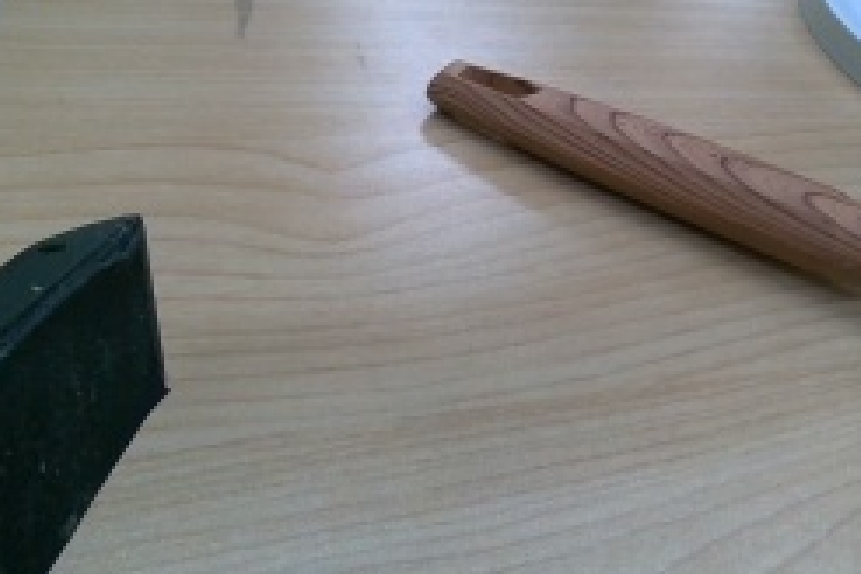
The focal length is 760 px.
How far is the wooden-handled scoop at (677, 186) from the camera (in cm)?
17.9
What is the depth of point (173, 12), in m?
0.233
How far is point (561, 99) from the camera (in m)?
0.194
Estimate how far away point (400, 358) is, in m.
0.150
